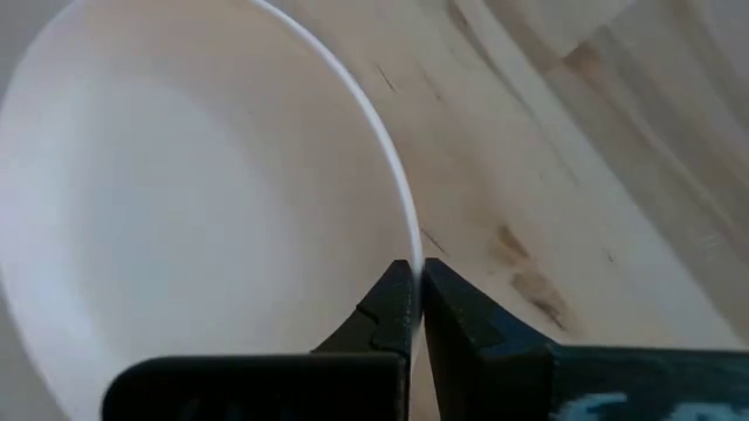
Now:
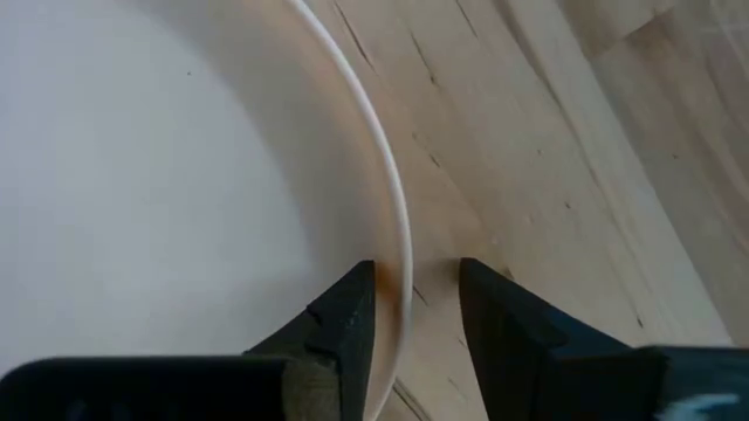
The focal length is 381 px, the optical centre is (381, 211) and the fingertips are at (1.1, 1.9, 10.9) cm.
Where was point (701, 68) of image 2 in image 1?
[617, 74]
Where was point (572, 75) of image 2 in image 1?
[531, 86]
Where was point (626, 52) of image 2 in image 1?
[564, 68]
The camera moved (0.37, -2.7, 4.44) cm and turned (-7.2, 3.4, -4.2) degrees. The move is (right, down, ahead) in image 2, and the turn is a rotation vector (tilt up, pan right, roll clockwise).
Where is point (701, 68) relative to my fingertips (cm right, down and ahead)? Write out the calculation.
Match in image 1: (617, 74)
Lens distortion: small
Without the rotation = (617, 74) rotated by (7.2, -3.4, 4.2) degrees = (609, 41)
Shift in x = 609 - 701 = -92 px
Pixels from centre = 609 - 381 = 228 px
Depth = (focal length × move right - pixels from centre × move ahead) / shift = (381 × 0.37 - 228 × 4.44) / (-92) = (140.97 - 1012.32) / (-92) = -871.35 / (-92) = 9.5 cm
Right of the camera = (x - centre x) × depth / focal length = (701 - 381) × 9.5 / 381 = 8.0 cm
Down from the camera = (y - centre y) × depth / focal length = (68 - 211) × 9.5 / 381 = -3.6 cm
From the fingertips = (right, down, depth) - fingertips = (8.0, -3.6, 9.5) - (1.1, 1.9, 10.9) = (6.9, -5.5, -1.4) cm
Between the fingers? no
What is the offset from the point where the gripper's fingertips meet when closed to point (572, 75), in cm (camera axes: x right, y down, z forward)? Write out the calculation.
Match in image 1: (531, 86)
Lens distortion: small
Without the rotation = (531, 86) rotated by (7.2, -3.4, 4.2) degrees = (523, 45)
Shift in x = 523 - 572 = -49 px
Pixels from centre = 523 - 381 = 142 px
Depth = (focal length × move right - pixels from centre × move ahead) / shift = (381 × 0.37 - 142 × 4.44) / (-49) = (140.97 - 630.48) / (-49) = -489.51 / (-49) = 10.0 cm
Right of the camera = (x - centre x) × depth / focal length = (572 - 381) × 10.0 / 381 = 5.0 cm
Down from the camera = (y - centre y) × depth / focal length = (75 - 211) × 10.0 / 381 = -3.6 cm
From the fingertips = (right, down, depth) - fingertips = (5.0, -3.6, 10.0) - (1.1, 1.9, 10.9) = (3.9, -5.5, -0.9) cm
Between the fingers? no
